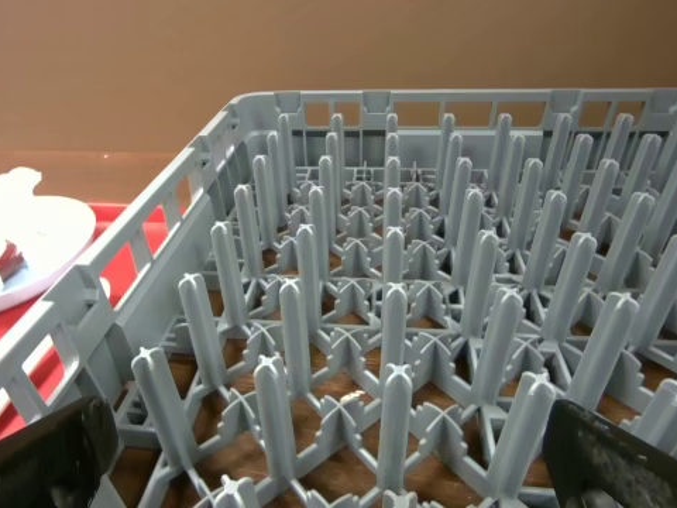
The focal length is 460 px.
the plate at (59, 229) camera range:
417 mm.
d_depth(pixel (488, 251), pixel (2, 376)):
89 mm.
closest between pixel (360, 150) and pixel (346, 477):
Pixel (346, 477).
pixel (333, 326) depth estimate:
311 mm.
